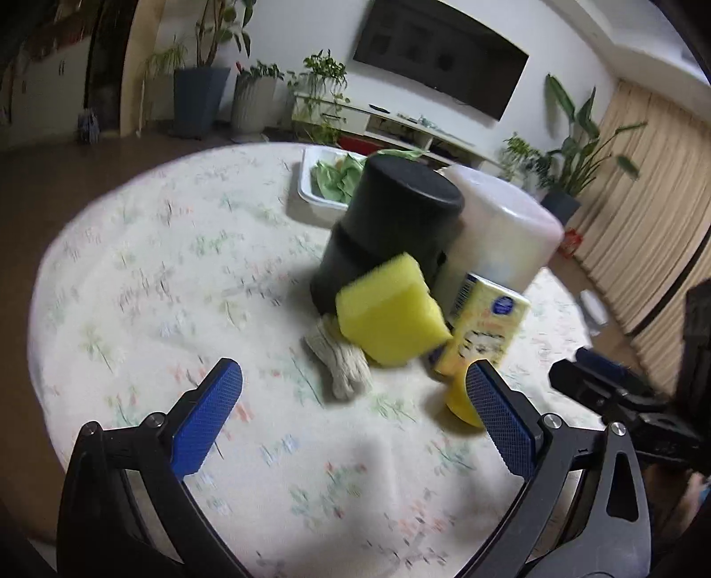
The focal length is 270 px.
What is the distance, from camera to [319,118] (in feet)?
5.058

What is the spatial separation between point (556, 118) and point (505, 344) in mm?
2987

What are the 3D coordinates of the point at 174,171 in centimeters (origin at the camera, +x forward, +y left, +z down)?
(29.1, 24.1, -15.3)

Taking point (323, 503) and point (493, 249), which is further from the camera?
point (493, 249)

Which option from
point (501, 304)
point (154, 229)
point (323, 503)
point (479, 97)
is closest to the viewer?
point (323, 503)

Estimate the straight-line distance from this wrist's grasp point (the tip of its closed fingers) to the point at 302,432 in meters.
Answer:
0.057

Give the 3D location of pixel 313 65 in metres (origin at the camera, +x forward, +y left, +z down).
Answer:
(1.374, 0.262, -1.444)

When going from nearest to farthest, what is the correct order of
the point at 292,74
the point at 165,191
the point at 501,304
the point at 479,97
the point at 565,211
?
the point at 501,304 → the point at 165,191 → the point at 292,74 → the point at 479,97 → the point at 565,211

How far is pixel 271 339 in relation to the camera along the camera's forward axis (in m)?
0.176

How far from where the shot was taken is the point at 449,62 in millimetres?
1506

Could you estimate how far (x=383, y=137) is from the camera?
5.890 ft

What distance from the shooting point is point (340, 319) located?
0.518 feet

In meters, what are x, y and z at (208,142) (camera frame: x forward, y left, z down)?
(1.510, 0.996, -0.974)

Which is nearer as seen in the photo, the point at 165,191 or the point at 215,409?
the point at 215,409

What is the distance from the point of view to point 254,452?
0.396 ft

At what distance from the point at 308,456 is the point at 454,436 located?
3.98 inches

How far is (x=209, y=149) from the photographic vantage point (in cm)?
143.7

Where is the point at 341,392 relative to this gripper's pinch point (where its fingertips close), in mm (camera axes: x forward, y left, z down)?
(23, 7, 29)

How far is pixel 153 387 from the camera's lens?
12.2 cm

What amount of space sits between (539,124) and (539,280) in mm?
2558

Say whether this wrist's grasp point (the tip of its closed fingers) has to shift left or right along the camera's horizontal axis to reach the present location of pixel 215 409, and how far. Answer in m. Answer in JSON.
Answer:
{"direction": "left", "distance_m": 0.050}

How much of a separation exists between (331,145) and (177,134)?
113.2 centimetres

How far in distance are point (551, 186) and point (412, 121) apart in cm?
144.8

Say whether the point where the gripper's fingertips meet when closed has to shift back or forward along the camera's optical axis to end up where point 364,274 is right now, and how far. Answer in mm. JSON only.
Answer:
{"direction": "forward", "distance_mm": 40}

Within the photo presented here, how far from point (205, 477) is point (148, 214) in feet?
0.822

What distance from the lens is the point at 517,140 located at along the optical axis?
1.815m

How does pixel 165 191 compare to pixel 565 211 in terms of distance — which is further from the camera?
pixel 565 211
